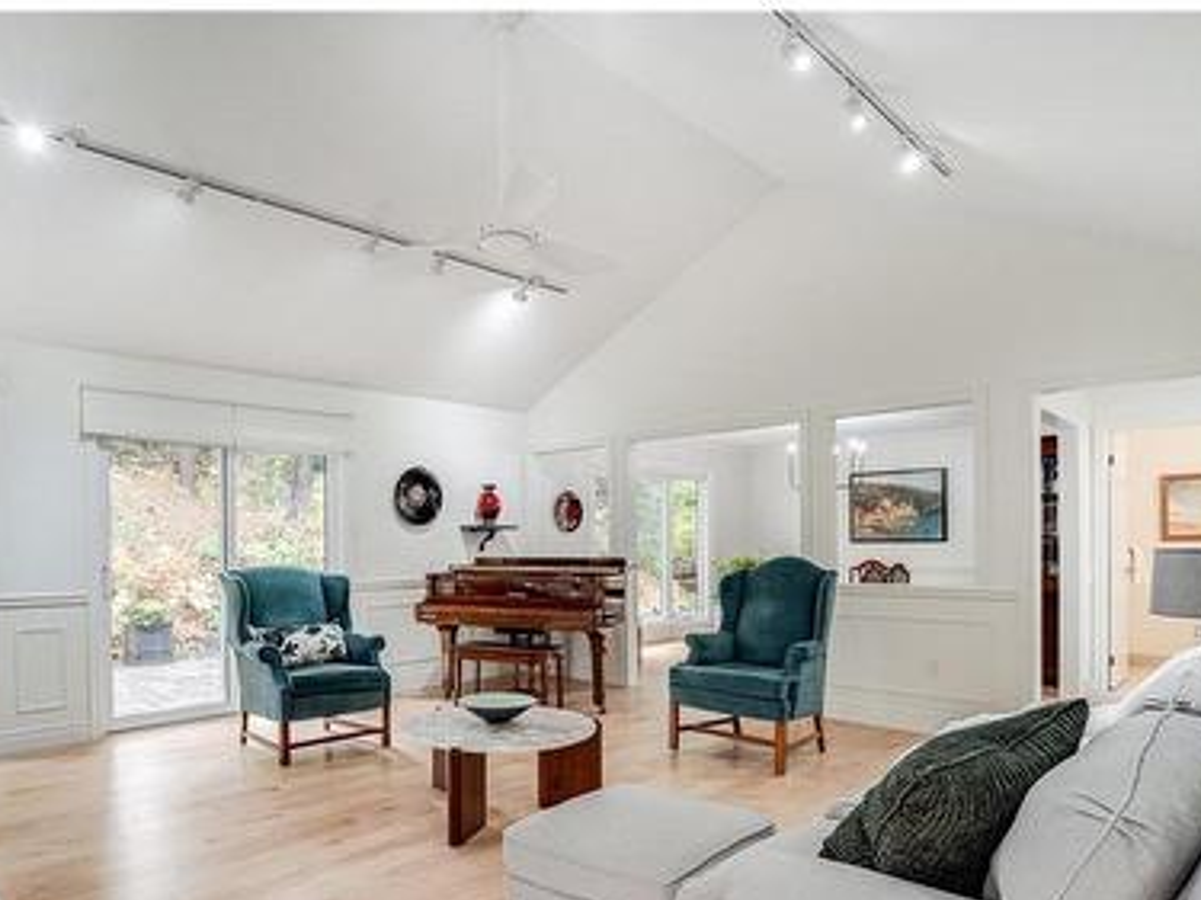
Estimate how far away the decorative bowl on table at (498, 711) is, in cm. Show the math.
Opposite edges: (460, 704), (537, 704)
Physical size ≈ 28.9 cm
Size in the image = 537 - 460 = 77 px
Focal length ≈ 820 px
Distance = focal length · physical size / size in the image = 820 · 28.9 / 77 = 307.8 cm
